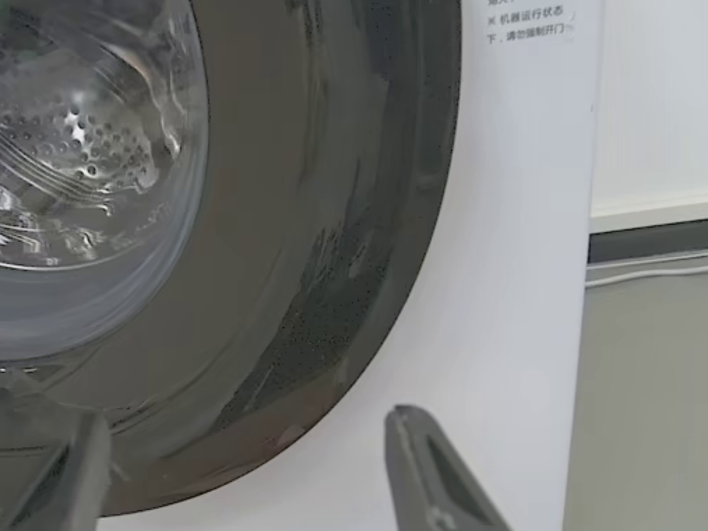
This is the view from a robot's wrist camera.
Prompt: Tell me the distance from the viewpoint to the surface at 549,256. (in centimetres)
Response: 33.6 centimetres.

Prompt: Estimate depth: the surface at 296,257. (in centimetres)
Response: 30.3 centimetres.

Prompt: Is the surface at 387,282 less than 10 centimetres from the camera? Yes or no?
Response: No.

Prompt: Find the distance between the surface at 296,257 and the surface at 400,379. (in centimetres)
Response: 10.3 centimetres.

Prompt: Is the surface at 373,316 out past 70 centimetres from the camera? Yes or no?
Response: No.

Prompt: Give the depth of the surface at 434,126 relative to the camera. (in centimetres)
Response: 27.0 centimetres.

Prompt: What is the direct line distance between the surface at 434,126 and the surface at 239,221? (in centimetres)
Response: 8.9 centimetres.

